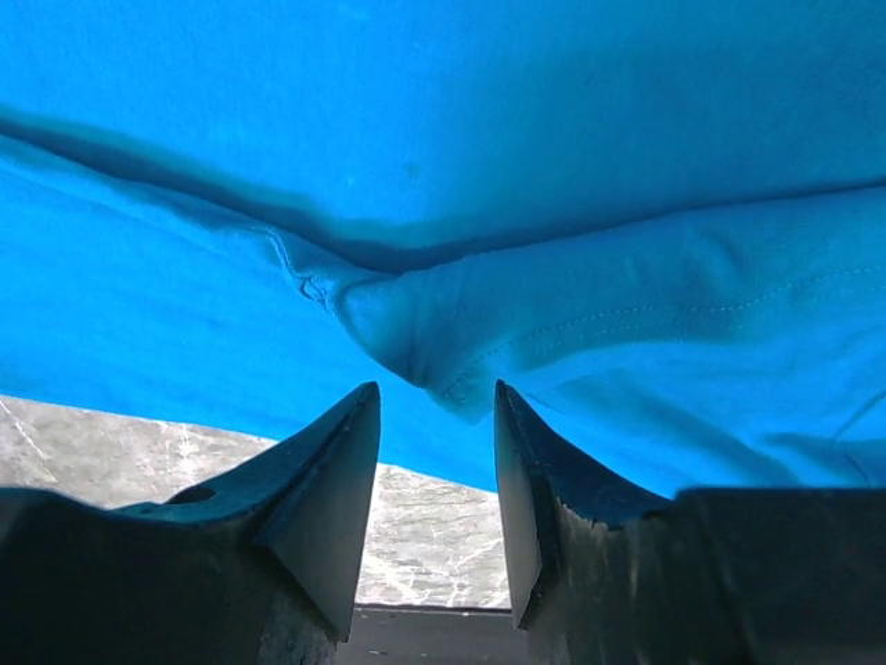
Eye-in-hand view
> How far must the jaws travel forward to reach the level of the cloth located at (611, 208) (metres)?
approx. 0.027 metres
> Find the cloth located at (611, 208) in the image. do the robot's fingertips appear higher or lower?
lower
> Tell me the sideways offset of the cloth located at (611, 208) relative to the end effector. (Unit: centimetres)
4.4 centimetres to the right
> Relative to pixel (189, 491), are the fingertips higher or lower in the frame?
higher
